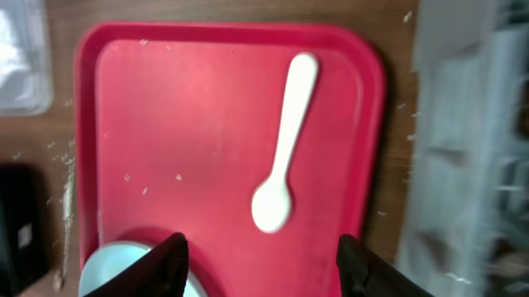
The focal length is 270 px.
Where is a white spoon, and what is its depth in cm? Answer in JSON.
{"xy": [270, 201], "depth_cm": 24.0}
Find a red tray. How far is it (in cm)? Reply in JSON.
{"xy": [180, 81], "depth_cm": 25.4}
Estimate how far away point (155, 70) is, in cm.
26.2
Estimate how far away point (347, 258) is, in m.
0.083
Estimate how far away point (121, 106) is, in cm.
28.1
